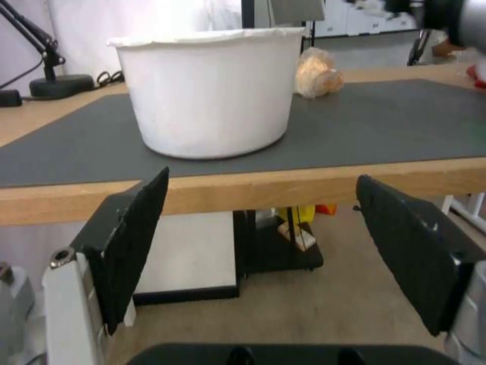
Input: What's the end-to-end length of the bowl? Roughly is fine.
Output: 190 millimeters.
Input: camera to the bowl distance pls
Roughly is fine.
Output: 238 millimeters.
